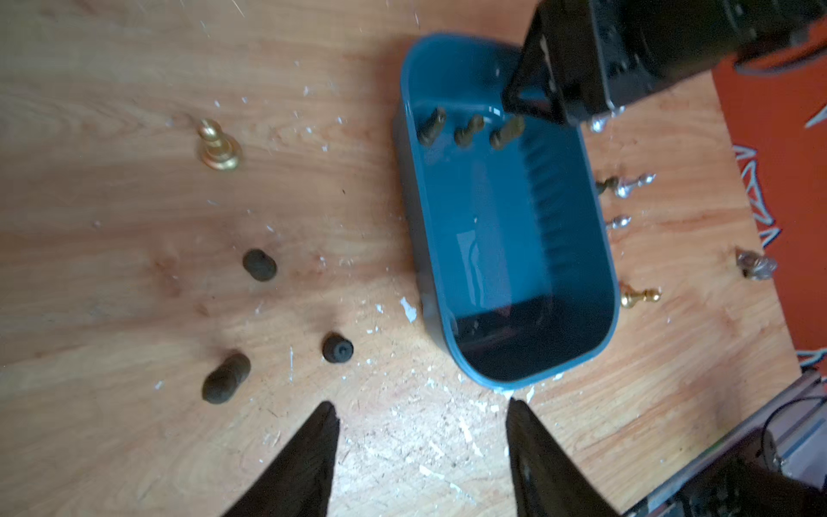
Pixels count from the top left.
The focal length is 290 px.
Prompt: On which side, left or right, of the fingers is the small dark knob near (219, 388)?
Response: left

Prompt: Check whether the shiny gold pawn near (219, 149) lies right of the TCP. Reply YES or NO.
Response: NO

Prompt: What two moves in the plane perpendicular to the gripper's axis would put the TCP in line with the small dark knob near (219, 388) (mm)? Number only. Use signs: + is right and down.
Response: [-97, 32]

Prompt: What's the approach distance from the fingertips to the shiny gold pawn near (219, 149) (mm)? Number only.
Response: 135

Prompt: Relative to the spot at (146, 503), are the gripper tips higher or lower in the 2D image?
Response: higher

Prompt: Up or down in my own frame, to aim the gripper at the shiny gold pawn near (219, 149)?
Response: up

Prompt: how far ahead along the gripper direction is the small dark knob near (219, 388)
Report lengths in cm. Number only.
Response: 3.5

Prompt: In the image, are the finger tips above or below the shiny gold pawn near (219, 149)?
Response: below

